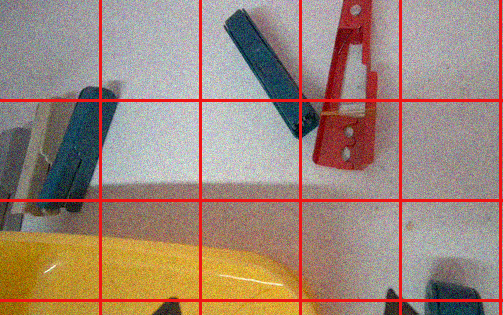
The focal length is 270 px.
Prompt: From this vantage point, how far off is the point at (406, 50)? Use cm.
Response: 22.3 centimetres

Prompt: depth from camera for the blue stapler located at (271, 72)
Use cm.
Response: 24.4 centimetres

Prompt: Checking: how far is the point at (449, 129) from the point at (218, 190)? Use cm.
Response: 21.2 centimetres

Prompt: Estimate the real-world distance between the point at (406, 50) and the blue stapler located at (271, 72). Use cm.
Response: 12.4 centimetres

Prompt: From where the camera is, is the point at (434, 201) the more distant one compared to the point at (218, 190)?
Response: nope

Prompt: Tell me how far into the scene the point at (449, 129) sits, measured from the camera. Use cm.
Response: 19.2 centimetres

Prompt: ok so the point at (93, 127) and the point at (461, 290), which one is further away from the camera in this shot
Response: the point at (93, 127)

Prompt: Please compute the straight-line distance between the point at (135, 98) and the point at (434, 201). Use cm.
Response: 34.2 centimetres

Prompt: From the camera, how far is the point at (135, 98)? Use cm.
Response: 35.5 centimetres

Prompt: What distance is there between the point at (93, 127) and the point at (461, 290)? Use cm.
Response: 38.8 centimetres

